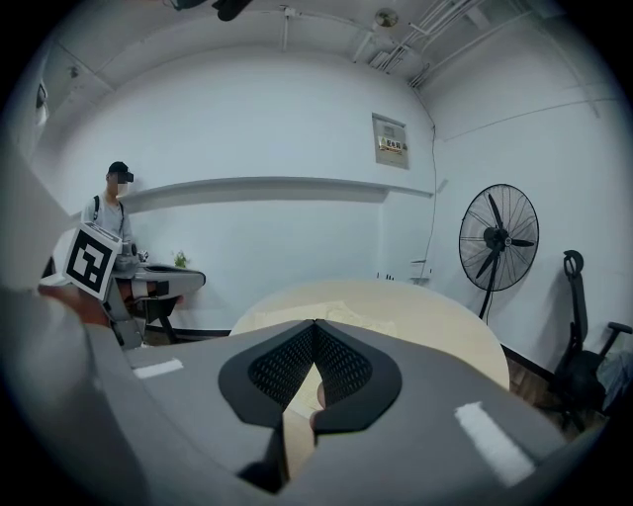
Question: Work out how far the surface at (340,214) is from the camera's viewpoint. (Unit: meters)
Answer: 1.28 m

Question: Based on this photo, what's the distance between the surface at (340,214) and the surface at (220,177)? (Unit: meters)
Answer: 0.99 m

Question: I want the one farther from the camera, the surface at (400,255) or the surface at (209,187).
Answer: The surface at (400,255)

Question: Which sits in front relative to the camera, the surface at (220,177) or the surface at (294,268)?
Answer: The surface at (220,177)

Question: Say the depth of the surface at (191,241). (Unit: meters)
Answer: 1.01 m

